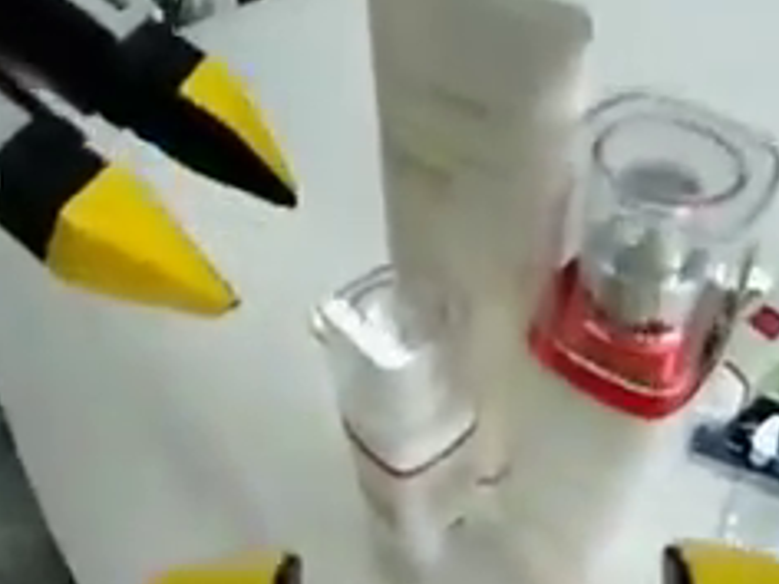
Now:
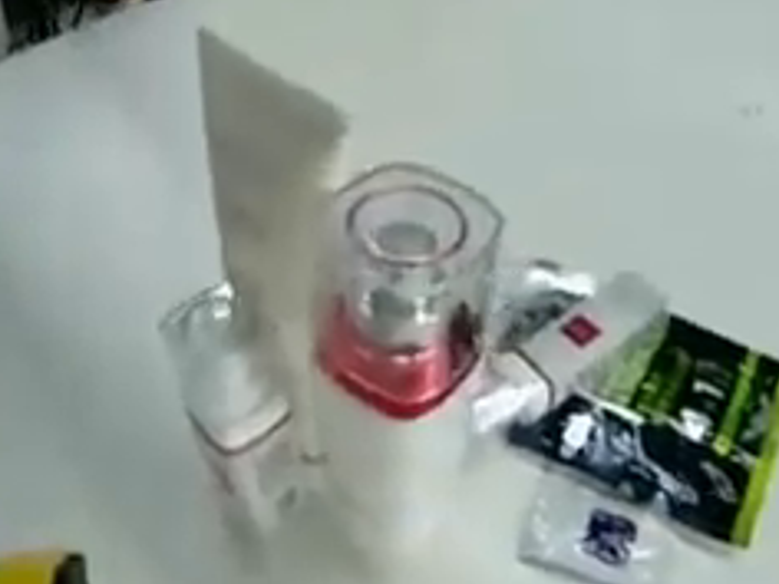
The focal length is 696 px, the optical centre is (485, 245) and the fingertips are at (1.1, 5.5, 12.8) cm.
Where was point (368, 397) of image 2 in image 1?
[598, 389]
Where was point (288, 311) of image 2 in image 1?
[489, 291]
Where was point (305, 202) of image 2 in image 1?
[523, 143]
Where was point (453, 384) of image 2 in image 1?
[708, 368]
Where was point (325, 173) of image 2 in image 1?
[556, 98]
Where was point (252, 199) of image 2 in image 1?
[446, 147]
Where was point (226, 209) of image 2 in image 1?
[403, 167]
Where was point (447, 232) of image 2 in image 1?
[715, 174]
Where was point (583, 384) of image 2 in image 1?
[771, 383]
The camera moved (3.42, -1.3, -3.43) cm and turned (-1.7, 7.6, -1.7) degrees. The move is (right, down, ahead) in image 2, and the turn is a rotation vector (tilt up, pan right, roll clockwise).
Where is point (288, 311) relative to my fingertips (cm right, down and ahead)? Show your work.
Same point in image 1: (489, 291)
Lens distortion: small
Without the rotation = (489, 291) rotated by (1.7, -7.6, 1.7) degrees = (395, 269)
Parallax in x = 395 - 288 = 107 px
Pixels from centre = 395 - 485 = -90 px
Depth = (focal length * move right - pixels from centre * move ahead) / parallax = (696 * 3.42 - (-90) * (-3.43)) / 107 = (2380.32 - 308.7) / 107 = 2071.62 / 107 = 19.4 cm
Right of the camera: about -5.6 cm
Down from the camera: about 1.9 cm
Offset = (right, down, depth) - fingertips = (-5.6, 1.9, 19.4) - (1.1, 5.5, 12.8) = (-6.7, -3.6, 6.6) cm
Between the fingers? no
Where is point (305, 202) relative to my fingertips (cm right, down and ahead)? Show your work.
Same point in image 1: (523, 143)
Lens distortion: small
Without the rotation = (523, 143) rotated by (1.7, -7.6, 1.7) degrees = (434, 121)
Parallax in x = 434 - 305 = 129 px
Pixels from centre = 434 - 485 = -51 px
Depth = (focal length * move right - pixels from centre * move ahead) / parallax = (696 * 3.42 - (-51) * (-3.43)) / 129 = (2380.32 - 174.93) / 129 = 2205.39 / 129 = 17.1 cm
Right of the camera = (x - centre x) * depth / focal length = (305 - 485) * 17.1 / 696 = -4.4 cm
Down from the camera = (y - centre y) * depth / focal length = (202 - 245) * 17.1 / 696 = -1.1 cm
Offset = (right, down, depth) - fingertips = (-4.4, -1.1, 17.1) - (1.1, 5.5, 12.8) = (-5.5, -6.6, 4.3) cm
Between the fingers? no
